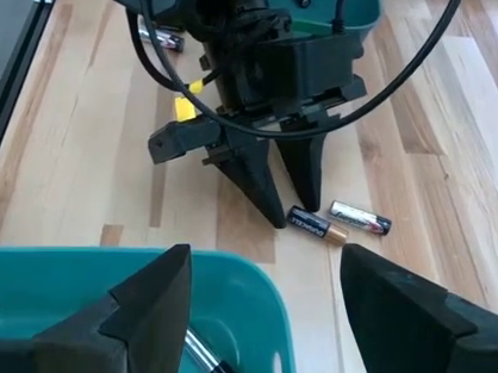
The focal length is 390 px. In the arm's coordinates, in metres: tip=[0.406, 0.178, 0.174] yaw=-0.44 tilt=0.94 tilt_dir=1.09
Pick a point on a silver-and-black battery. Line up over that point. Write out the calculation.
Silver-and-black battery: pixel (216, 367)
Where the gripper would land: (231, 365)
Gap right in the image ≈ -0.009 m
Gap up in the image ≈ -0.002 m
Image right, in the arm's axes = (cos(yaw), sin(yaw)) = (cos(-0.44), sin(-0.44)) = (0.905, -0.426)
Image up, in the arm's axes = (-sin(yaw), cos(yaw)) = (0.426, 0.905)
Move = gap right × image right + gap up × image up = -0.009 × (0.905, -0.426) + (-0.002) × (0.426, 0.905) = (-0.009, 0.002) m
New position = tip + move = (0.406, 0.178) + (-0.009, 0.002) = (0.397, 0.180) m
Length of the move = √((-0.009)² + 0.002²) = 0.009 m
Already lined up (within 0.02 m)? 0.009 < 0.02, so yes
